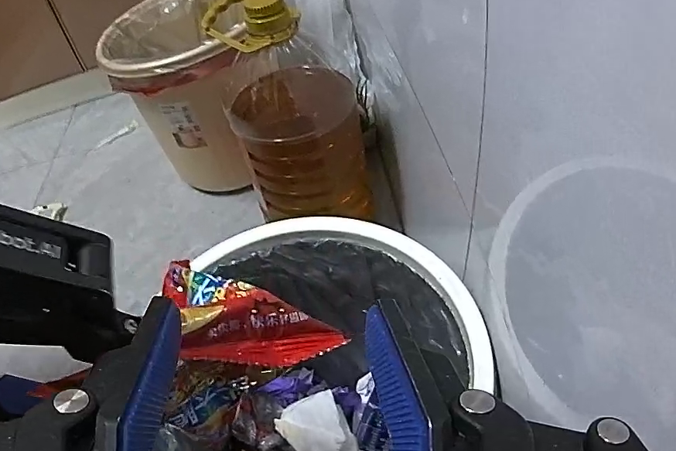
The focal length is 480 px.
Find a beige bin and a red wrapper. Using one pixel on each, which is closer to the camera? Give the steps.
Beige bin: at (165, 91), depth ≈ 60.6 cm
Red wrapper: at (229, 322), depth ≈ 15.2 cm
Comparison: 15.2 < 60.6
Closer to the camera: red wrapper
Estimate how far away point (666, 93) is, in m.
0.080
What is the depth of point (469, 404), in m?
0.075
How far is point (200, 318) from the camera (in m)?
0.148
